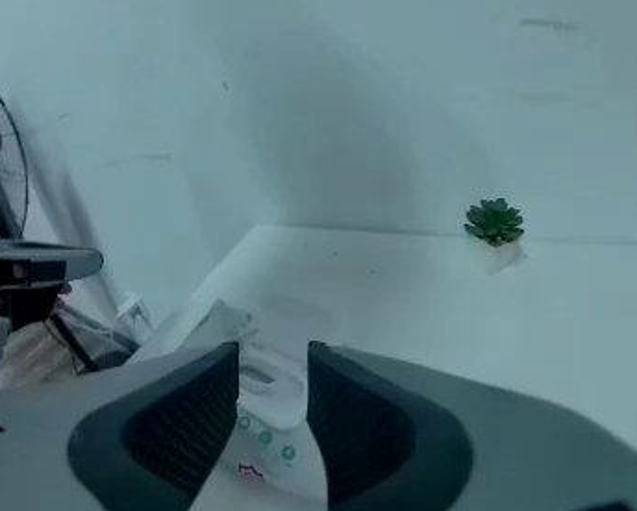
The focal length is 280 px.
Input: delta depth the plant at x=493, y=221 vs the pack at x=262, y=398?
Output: 4.8 inches.
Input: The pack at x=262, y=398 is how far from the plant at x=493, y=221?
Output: 12.2 inches.
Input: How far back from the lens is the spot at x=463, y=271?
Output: 13.8 inches.
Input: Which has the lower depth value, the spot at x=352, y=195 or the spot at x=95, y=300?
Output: The spot at x=352, y=195.
